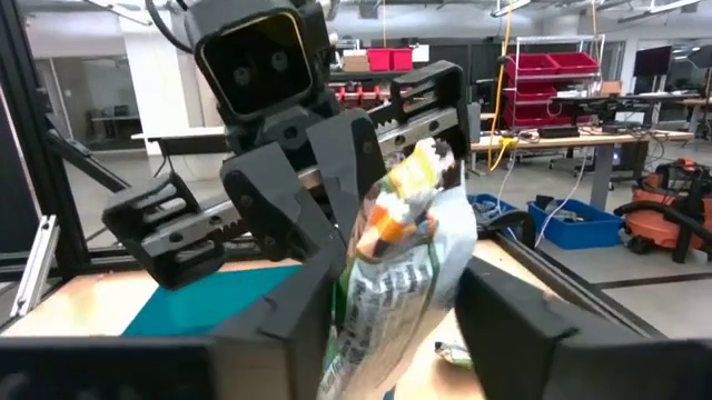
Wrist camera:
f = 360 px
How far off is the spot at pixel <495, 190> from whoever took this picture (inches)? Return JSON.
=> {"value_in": 136.4}
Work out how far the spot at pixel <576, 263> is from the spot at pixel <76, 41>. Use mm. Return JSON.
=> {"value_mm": 5783}
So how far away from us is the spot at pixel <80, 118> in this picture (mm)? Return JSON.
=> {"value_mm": 4557}
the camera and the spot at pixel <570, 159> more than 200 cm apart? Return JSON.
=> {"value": true}
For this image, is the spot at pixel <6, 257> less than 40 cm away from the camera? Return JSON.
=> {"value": false}
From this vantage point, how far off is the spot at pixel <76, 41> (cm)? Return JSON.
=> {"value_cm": 436.8}
